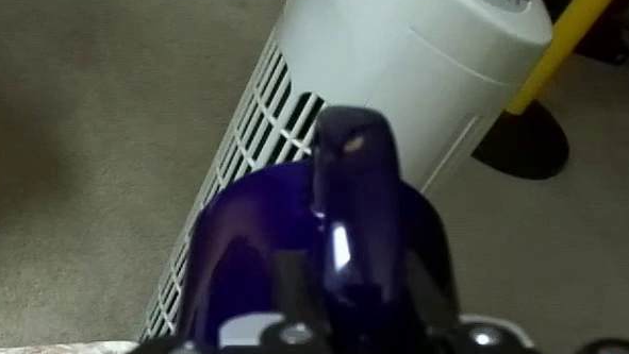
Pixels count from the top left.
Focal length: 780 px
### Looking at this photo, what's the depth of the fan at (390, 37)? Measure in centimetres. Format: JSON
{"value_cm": 47.3}

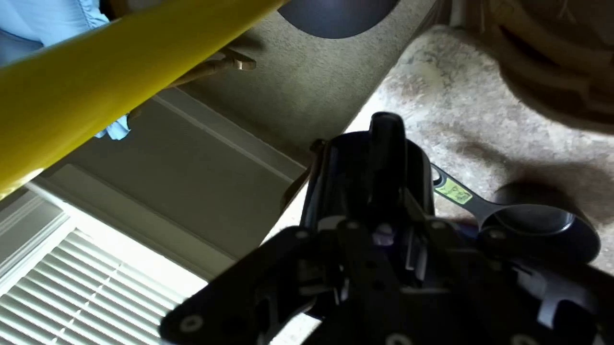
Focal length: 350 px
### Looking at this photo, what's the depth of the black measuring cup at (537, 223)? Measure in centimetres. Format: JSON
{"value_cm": 32.9}

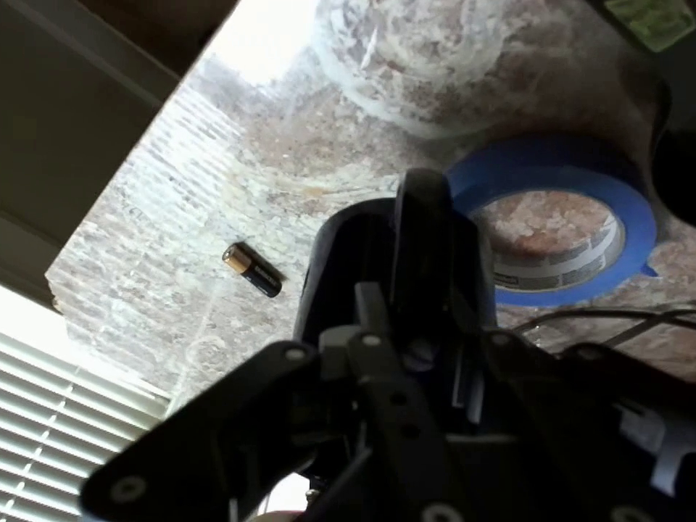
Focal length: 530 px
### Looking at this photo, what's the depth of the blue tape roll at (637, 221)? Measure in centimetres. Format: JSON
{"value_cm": 26.1}

